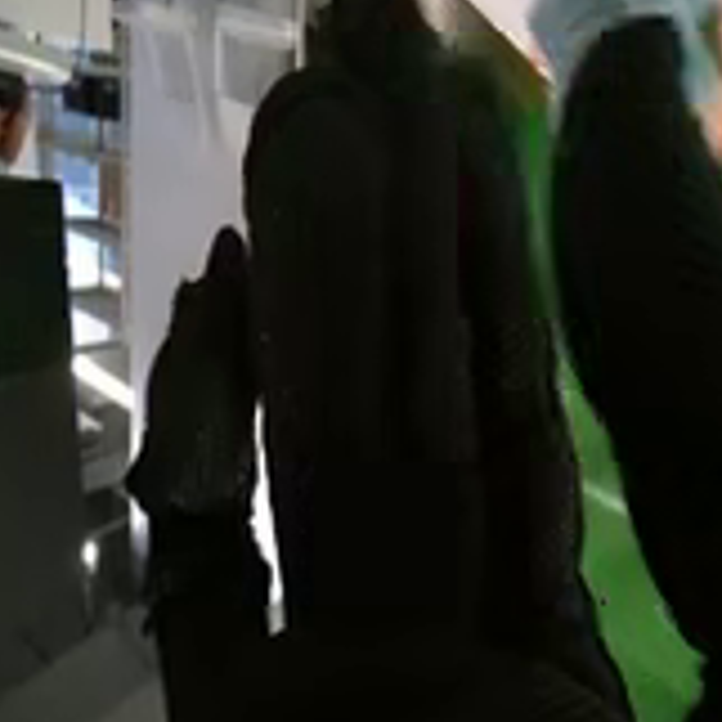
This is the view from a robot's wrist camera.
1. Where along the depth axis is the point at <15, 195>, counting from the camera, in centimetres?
Approximately 74 cm.
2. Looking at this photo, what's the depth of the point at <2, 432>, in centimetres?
74 cm or so.
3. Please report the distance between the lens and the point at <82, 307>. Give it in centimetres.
Approximately 456 cm.
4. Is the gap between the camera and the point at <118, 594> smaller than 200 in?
yep
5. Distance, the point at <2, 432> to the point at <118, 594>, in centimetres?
312 cm
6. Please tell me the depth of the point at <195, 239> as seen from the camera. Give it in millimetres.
2974 mm from the camera.
